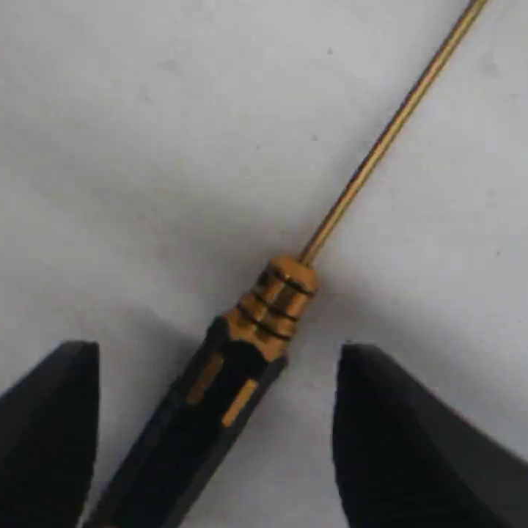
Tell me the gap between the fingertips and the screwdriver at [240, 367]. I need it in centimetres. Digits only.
2.0
